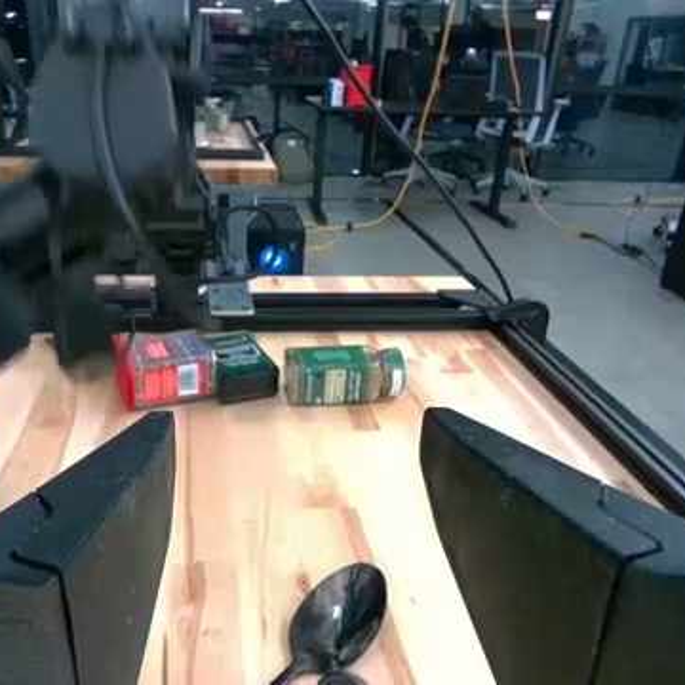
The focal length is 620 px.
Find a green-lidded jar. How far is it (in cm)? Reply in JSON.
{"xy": [347, 373], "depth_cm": 56.8}
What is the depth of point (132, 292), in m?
0.745
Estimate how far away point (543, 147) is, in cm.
454.8
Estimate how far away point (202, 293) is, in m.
0.745
